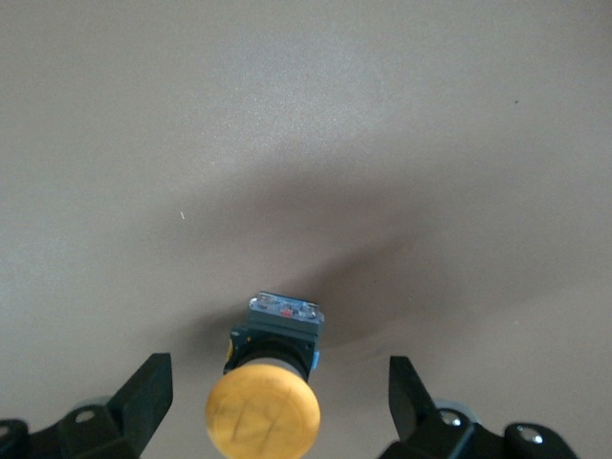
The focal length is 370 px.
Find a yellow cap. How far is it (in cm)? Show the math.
Position in the image: (262, 408)
Opposite edges: (206, 411), (319, 411)
Span in the image = 319 - 206 = 113 px
True span ~ 3.8 cm
Distance from the camera = focal length * true span / span in the image = 370 * 3.8 / 113 = 12.4 cm
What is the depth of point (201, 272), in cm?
19.4
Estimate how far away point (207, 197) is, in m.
0.187
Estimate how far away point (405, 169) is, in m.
0.182
